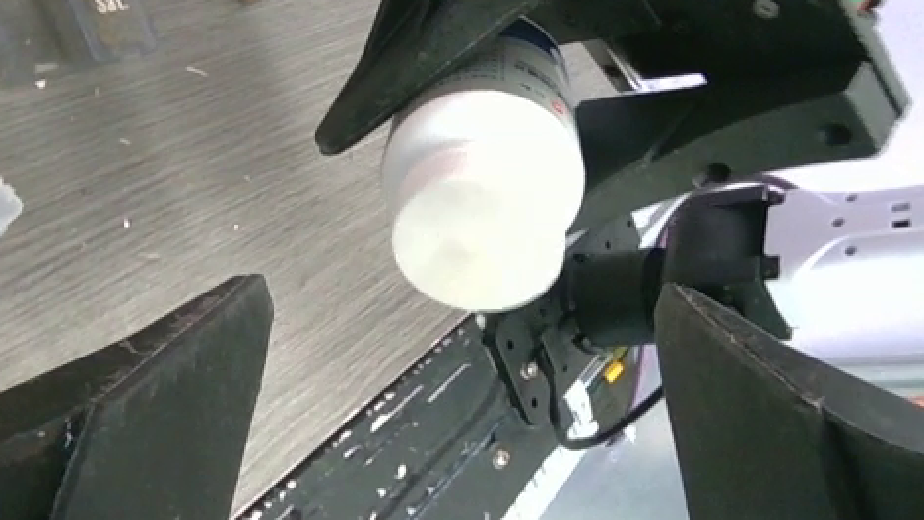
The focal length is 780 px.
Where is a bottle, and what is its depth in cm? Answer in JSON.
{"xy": [481, 158], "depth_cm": 16.4}
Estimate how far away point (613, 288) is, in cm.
48.2
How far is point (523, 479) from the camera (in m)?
0.454
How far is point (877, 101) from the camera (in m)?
0.179
